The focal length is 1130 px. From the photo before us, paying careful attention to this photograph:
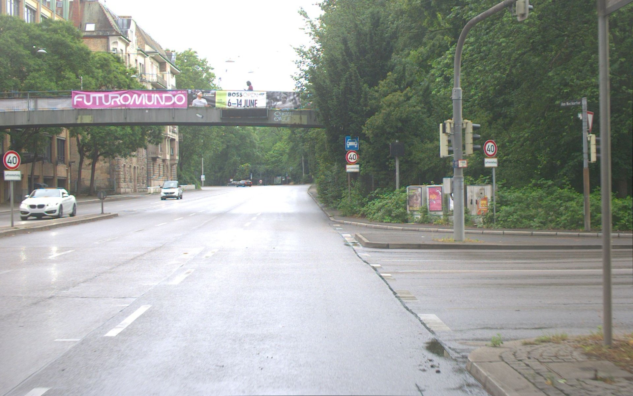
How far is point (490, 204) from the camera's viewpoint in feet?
132

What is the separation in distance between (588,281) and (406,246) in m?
8.64

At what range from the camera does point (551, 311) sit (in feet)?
45.5

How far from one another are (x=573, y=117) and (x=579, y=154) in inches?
55.4

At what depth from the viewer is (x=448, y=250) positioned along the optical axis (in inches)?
1072

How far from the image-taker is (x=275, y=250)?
26.0 metres

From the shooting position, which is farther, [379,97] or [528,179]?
[379,97]

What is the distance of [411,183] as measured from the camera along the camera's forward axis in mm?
51620

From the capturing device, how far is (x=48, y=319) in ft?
41.8

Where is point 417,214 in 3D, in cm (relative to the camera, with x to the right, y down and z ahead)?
(389, 79, 4270)

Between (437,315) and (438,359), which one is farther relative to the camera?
(437,315)

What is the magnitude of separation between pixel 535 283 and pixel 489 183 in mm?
22656

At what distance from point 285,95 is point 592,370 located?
52.3 metres

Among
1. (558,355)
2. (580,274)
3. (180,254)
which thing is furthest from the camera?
(180,254)

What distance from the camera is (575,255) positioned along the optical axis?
25680 millimetres

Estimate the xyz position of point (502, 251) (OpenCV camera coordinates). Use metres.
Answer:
(4.51, 1.36, 27.01)

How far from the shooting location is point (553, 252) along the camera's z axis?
2736 centimetres

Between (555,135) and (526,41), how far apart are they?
4102mm

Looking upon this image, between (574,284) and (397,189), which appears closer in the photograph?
(574,284)

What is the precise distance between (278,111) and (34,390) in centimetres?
5178

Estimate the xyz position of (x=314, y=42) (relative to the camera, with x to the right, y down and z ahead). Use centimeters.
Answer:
(-2, -782, 5853)

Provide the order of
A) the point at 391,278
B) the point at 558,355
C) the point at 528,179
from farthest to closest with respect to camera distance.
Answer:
the point at 528,179 → the point at 391,278 → the point at 558,355

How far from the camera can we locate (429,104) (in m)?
48.1
